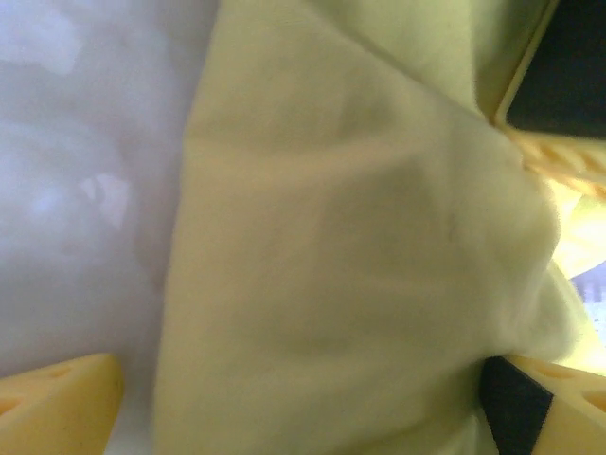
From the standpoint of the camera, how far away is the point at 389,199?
86 mm

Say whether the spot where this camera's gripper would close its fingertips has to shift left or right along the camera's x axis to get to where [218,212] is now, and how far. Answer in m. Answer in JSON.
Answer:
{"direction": "left", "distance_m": 0.020}

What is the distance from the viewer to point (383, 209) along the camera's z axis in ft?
0.28

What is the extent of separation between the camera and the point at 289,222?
85 mm

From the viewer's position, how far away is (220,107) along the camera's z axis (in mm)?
86

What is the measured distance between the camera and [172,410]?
3.35 inches

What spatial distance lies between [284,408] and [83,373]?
0.04m

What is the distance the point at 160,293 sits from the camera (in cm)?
9.9

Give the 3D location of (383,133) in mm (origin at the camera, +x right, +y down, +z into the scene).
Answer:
(18, -22, 85)

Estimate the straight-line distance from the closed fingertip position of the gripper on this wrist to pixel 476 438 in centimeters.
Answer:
4.9

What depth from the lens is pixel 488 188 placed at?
92mm

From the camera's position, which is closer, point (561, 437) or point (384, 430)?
point (561, 437)

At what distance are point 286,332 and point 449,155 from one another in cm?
5.6

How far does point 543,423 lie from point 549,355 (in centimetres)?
4.3

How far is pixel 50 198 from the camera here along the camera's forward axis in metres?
0.08

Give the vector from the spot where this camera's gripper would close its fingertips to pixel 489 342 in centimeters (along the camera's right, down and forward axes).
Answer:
(4.7, -0.7, 0.1)

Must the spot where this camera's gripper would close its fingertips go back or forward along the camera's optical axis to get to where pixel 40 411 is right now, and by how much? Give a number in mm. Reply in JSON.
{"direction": "back", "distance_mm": 27}

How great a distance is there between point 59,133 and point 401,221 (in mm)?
79

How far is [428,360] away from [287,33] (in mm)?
84

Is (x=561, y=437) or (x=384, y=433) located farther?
(x=384, y=433)

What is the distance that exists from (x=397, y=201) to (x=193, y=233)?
0.05m

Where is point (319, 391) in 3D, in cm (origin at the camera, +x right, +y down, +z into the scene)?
(0.4, 3.6, 8.4)

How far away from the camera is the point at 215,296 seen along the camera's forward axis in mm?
85

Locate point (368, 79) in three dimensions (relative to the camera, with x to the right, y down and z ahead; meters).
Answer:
(0.015, -0.034, 0.084)
